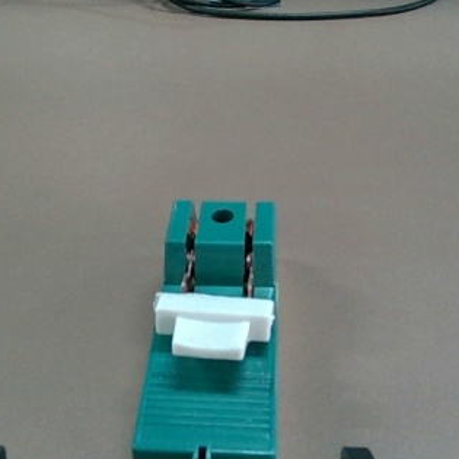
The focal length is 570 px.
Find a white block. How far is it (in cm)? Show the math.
Position in the image: (214, 327)
Opposite edges: (156, 323), (270, 329)
Apparent size = √((270 - 156)² + (329 - 323)²) = 114 px
Real size ≈ 3.7 cm
Depth = focal length × real size / apparent size = 570 × 3.7 / 114 = 18.5 cm
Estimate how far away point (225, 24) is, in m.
0.51
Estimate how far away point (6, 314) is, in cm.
24.8
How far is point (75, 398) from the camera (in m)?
0.21
